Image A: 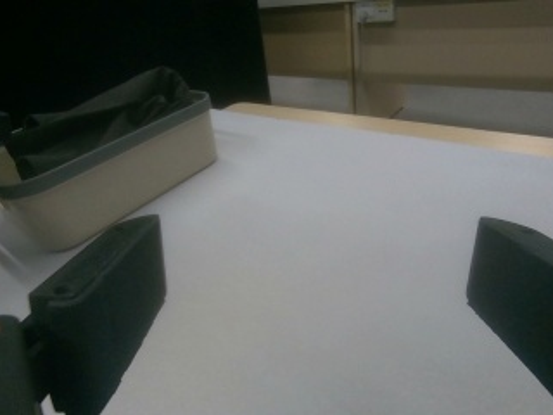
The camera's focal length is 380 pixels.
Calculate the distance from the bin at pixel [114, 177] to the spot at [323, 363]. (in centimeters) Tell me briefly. Straight line: 29.7 centimetres.
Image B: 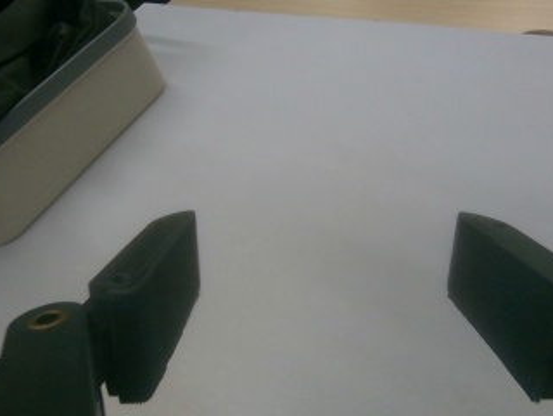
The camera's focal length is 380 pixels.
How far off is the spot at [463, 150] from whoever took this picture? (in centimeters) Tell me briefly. 27.4 centimetres, roughly.
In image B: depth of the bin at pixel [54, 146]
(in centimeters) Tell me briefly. 35.2 centimetres or so.
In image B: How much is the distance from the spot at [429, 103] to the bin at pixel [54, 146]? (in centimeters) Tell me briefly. Estimated: 33.8 centimetres.
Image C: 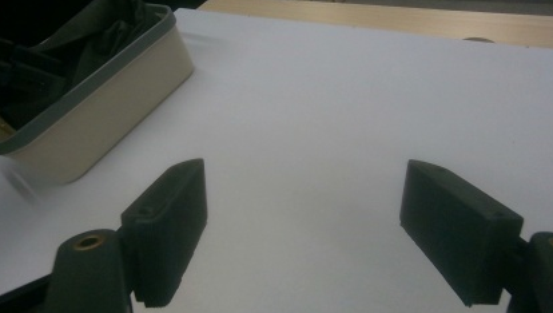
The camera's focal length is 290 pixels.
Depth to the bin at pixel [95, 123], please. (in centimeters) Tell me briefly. The depth is 34.6 centimetres.
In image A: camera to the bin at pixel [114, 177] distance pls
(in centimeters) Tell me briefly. I'd estimate 40.9 centimetres.
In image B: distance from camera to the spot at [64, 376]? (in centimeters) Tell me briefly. Looks like 5.2 centimetres.
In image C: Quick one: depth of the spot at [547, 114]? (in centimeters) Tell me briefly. 26.0 centimetres, roughly.
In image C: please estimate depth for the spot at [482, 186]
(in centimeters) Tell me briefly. Maybe 23.5 centimetres.
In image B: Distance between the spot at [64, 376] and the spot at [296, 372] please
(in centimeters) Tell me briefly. Roughly 18.7 centimetres in a straight line.
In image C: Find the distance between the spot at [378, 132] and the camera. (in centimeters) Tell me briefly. I'd say 29.3 centimetres.
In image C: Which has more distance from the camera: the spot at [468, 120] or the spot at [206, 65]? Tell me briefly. I'd go with the spot at [206, 65].
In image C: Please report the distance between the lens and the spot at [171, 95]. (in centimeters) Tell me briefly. 41.9 centimetres.
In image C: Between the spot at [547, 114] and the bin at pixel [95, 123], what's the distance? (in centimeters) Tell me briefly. Best guess: 47.0 centimetres.
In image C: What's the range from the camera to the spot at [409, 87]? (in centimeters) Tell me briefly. The spot at [409, 87] sits about 31.9 centimetres away.
